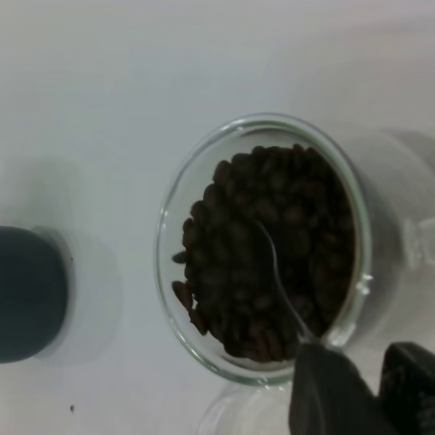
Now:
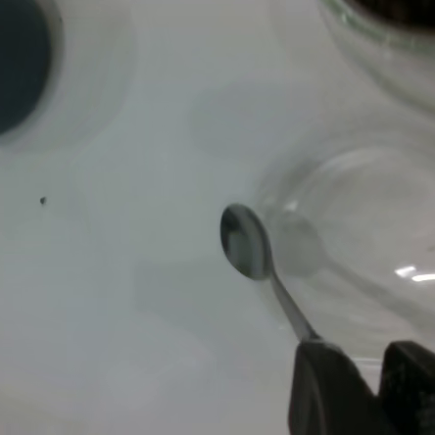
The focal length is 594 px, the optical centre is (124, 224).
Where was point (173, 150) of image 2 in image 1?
[157, 371]
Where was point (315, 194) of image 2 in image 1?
[255, 416]
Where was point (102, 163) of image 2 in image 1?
[110, 378]
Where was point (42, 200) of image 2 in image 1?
[71, 407]
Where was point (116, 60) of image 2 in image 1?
[112, 294]
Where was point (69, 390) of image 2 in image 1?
out of view
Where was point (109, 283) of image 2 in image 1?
out of view
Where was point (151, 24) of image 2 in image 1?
[132, 267]
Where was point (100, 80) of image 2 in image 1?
[103, 310]
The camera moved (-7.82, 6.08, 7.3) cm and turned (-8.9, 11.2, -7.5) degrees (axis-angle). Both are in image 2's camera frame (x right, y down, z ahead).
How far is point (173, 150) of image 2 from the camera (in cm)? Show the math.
In image 1: (157, 371)
Lens distortion: small
With the camera's turn undone = (157, 371) rotated by (8.9, -11.2, 7.5) degrees = (28, 272)
Disparity in x = 28 − 173 = -145 px
Pixels from centre = 28 − 124 = -96 px
Depth = (focal length × move right − pixels from centre × move ahead) ÷ disparity = (594 × (-7.82) − (-96) × 7.3) ÷ (-145) = (-4645.08 − (-700.8)) ÷ (-145) = -3944.28 ÷ (-145) = 27.2 cm
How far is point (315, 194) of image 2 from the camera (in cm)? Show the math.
In image 1: (255, 416)
Lens distortion: small
With the camera's turn undone = (255, 416) rotated by (8.9, -11.2, 7.5) degrees = (116, 323)
Disparity in x = 116 − 315 = -199 px
Pixels from centre = 116 − 124 = -8 px
Depth = (focal length × move right − pixels from centre × move ahead) ÷ disparity = (594 × (-7.82) − (-8) × 7.3) ÷ (-199) = (-4645.08 − (-58.4)) ÷ (-199) = -4586.68 ÷ (-199) = 23.0 cm
